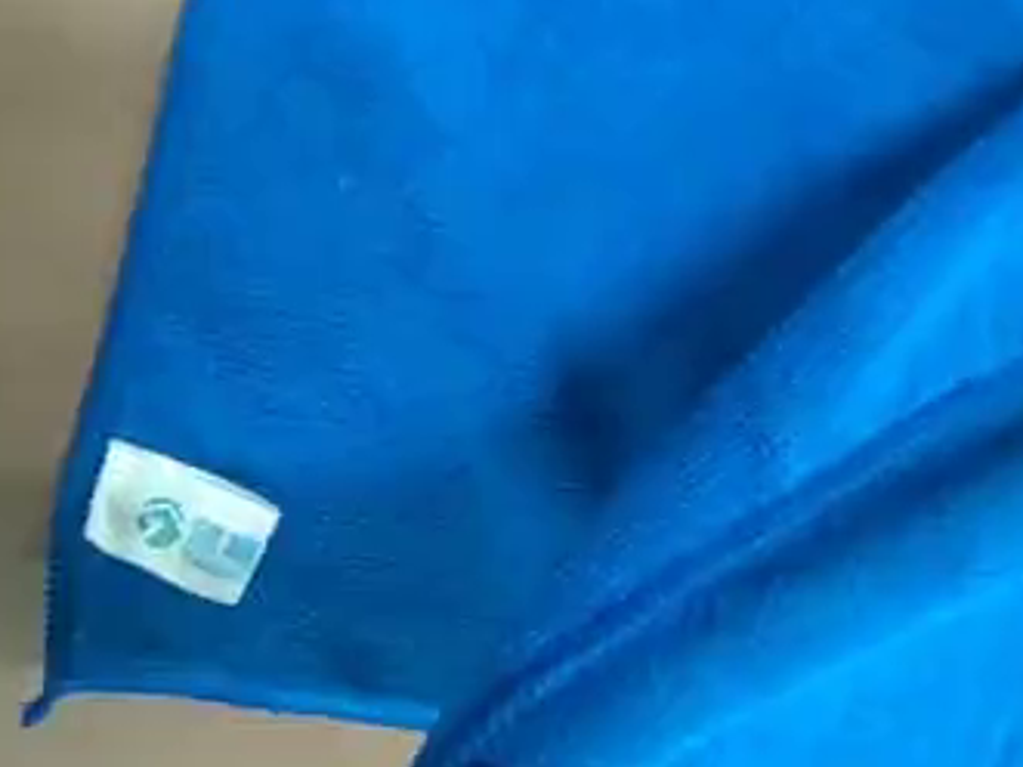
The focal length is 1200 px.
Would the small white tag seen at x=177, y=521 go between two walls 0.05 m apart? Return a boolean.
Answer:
True
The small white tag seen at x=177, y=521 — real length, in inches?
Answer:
1.3 in
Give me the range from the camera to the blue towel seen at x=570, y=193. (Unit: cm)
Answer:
22.0 cm
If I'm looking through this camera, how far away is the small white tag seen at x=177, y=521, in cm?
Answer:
22.9 cm
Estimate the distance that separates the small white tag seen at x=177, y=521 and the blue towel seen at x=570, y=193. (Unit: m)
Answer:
0.097 m
